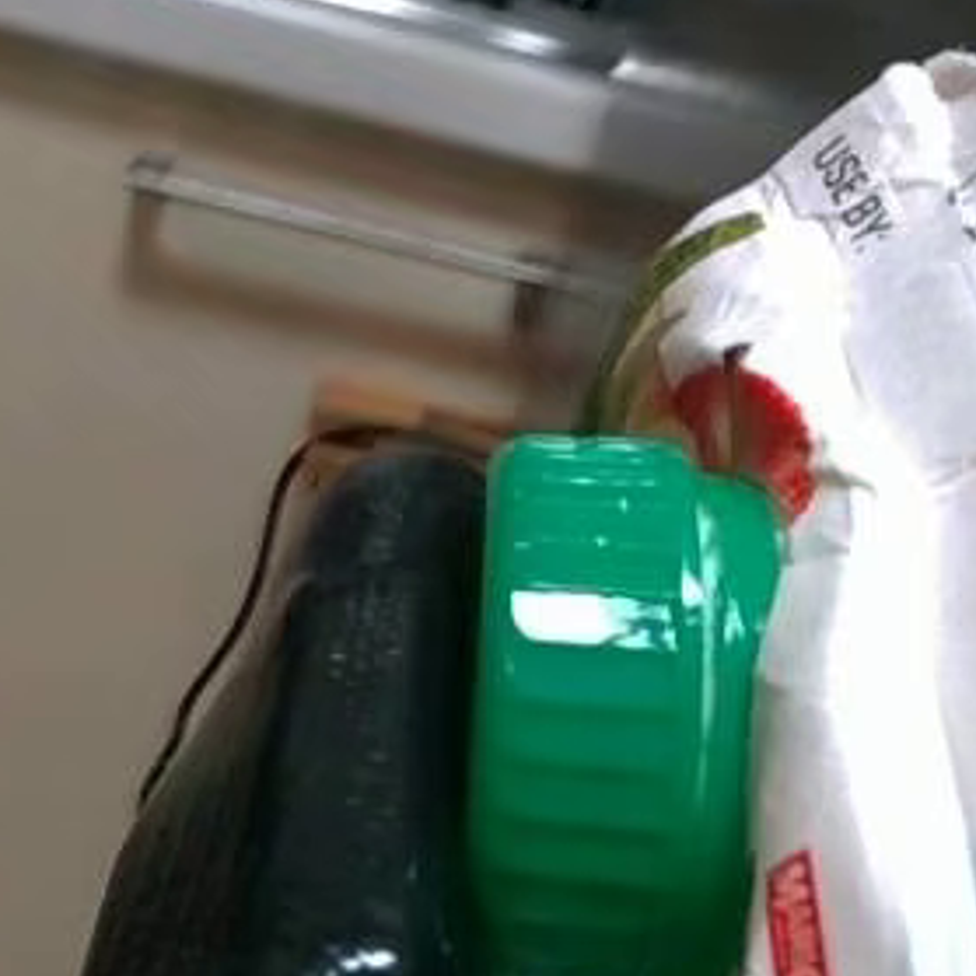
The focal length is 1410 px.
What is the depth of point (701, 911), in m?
0.065
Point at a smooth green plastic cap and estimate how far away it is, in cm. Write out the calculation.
Position in the image: (634, 561)
Edge pixels: (472, 717), (751, 738)
Span in the image = √((751 - 472)² + (738 - 717)²) = 280 px
Physical span ≈ 1.3 cm
Depth = focal length · physical span / span in the image = 1410 · 1.3 / 280 = 6.5 cm
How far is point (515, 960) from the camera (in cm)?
6.6
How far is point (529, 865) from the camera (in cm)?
6.4
